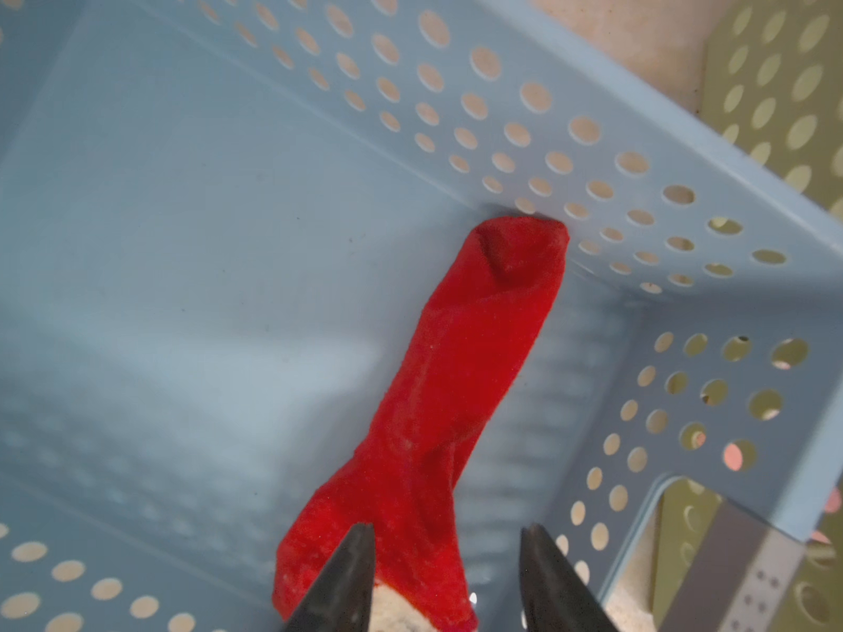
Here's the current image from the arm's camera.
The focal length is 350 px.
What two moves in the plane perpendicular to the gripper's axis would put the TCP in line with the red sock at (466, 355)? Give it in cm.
It's 1.0cm to the right and 2.8cm up in the gripper's frame.
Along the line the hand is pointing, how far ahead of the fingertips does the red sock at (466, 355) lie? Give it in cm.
About 4.2cm, forward only.
